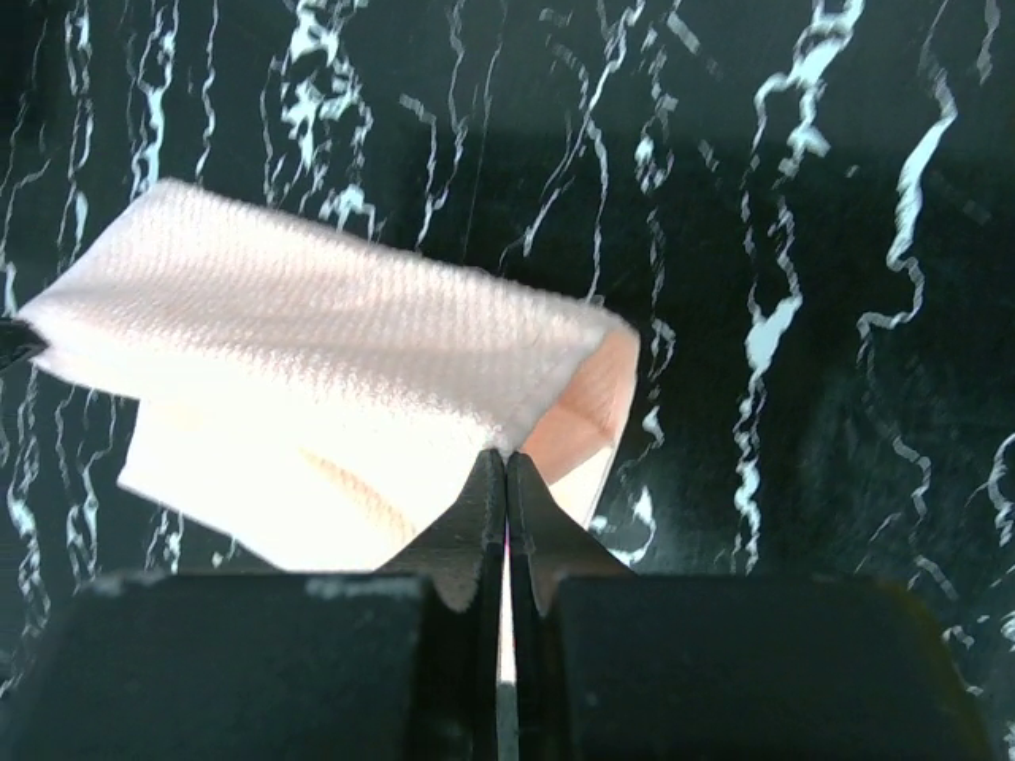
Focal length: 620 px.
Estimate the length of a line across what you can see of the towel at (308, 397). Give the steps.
Physical size ≈ 26.0 cm
Endpoints: (20, 313), (601, 484)
Apparent size = √((601 − 20)² + (484 − 313)²) = 606 px
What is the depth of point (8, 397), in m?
0.38
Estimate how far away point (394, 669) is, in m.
0.03
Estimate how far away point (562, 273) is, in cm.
25.2
